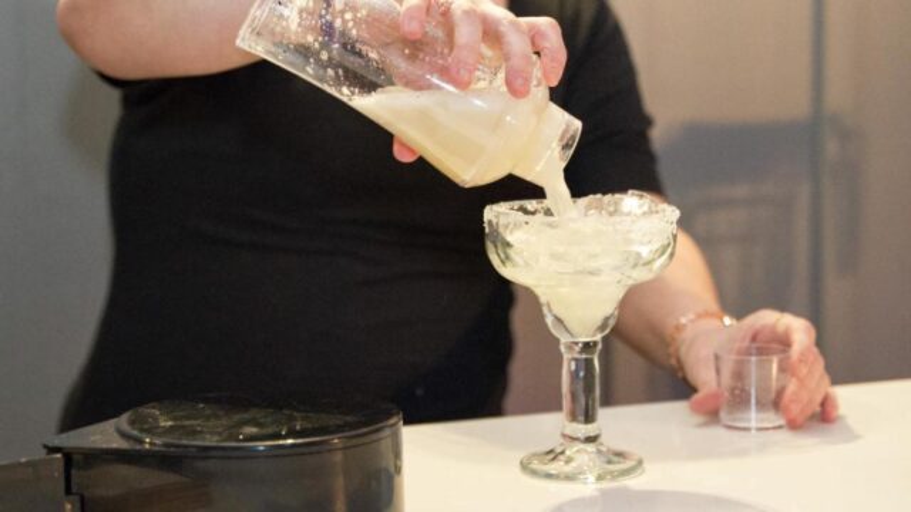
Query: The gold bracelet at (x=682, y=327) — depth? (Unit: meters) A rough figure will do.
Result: The depth is 1.4m.
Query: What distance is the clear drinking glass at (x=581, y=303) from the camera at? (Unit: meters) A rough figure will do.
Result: The clear drinking glass at (x=581, y=303) sits about 1.1m away.
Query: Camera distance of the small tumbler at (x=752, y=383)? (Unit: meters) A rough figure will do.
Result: The depth is 1.3m.
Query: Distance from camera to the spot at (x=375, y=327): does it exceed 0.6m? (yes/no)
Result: yes
